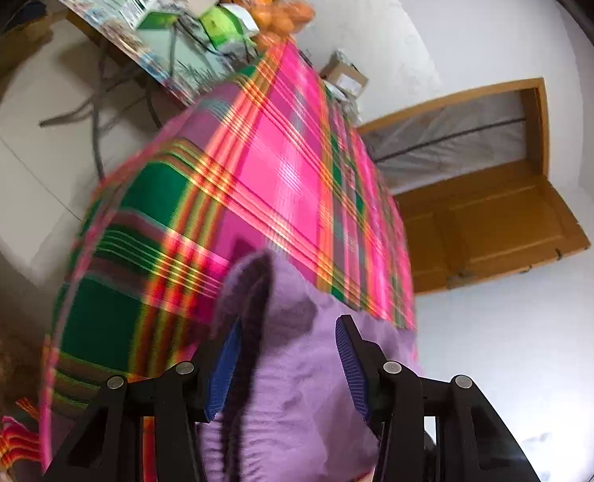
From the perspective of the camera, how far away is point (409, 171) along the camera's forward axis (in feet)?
6.184

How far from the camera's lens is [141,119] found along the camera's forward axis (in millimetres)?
755

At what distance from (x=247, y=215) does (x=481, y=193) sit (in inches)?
78.83

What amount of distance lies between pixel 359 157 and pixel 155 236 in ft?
1.702

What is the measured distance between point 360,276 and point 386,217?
32.7 centimetres

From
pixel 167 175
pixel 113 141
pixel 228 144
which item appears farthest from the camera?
pixel 113 141

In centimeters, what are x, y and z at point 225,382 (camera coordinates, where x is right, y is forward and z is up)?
(-2.8, 8.1, -5.5)

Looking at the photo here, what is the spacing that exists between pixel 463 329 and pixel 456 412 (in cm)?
160.7

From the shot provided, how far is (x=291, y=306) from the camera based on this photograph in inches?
5.45

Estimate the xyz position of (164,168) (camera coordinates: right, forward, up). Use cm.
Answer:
(-7.6, 12.4, 4.3)

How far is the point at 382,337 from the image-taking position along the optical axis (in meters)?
0.264

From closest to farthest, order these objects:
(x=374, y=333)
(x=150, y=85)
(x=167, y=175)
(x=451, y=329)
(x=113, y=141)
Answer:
(x=167, y=175)
(x=374, y=333)
(x=113, y=141)
(x=150, y=85)
(x=451, y=329)

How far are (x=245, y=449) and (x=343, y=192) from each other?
1.112 feet

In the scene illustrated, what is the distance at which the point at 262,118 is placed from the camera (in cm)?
22.5

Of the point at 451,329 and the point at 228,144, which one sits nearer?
the point at 228,144

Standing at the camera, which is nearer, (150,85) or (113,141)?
(113,141)

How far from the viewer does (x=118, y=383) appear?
5.6 cm

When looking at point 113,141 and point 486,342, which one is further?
point 486,342

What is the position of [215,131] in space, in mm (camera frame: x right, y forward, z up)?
(-60, 164, 83)

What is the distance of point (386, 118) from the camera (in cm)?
131.9

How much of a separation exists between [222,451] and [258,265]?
0.110 metres

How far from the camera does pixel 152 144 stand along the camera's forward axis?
154 millimetres

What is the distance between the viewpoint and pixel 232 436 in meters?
0.094
